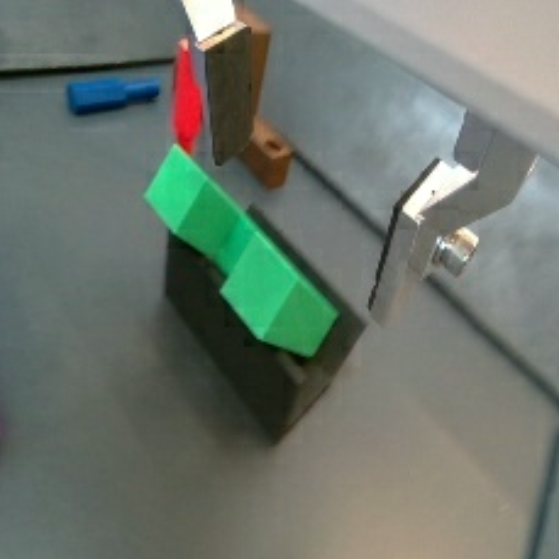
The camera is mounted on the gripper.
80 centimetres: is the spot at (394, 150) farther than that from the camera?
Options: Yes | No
No
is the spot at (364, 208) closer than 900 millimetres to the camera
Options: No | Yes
Yes
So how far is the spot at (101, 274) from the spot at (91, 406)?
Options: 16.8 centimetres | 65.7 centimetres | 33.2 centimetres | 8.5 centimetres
8.5 centimetres
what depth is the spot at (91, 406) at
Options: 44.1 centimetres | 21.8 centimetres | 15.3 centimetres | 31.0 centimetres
21.8 centimetres
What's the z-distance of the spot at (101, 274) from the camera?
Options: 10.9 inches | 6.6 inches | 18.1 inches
10.9 inches
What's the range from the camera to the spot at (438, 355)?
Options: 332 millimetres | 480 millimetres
332 millimetres
